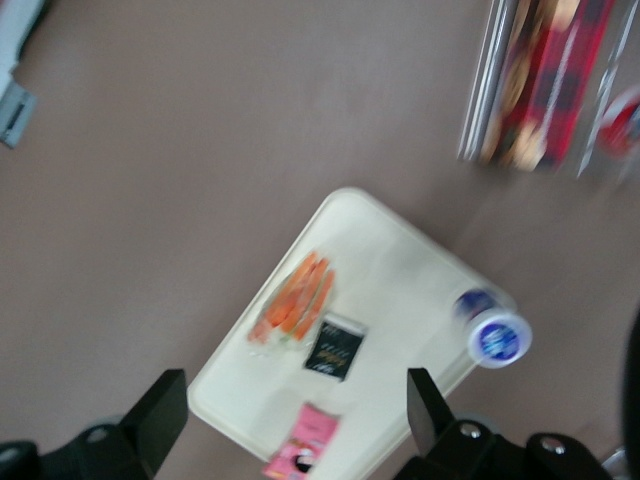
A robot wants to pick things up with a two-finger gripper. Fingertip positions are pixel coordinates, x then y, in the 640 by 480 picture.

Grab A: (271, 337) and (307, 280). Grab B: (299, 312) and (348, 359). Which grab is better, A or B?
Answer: A

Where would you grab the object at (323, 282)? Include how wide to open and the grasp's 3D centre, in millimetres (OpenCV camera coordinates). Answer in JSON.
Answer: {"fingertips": [[262, 290], [320, 333]], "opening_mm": 78, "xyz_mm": [-35, 77, 413]}

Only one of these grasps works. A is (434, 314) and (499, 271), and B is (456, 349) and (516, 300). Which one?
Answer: B

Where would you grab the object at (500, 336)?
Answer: [[456, 346], [523, 308]]

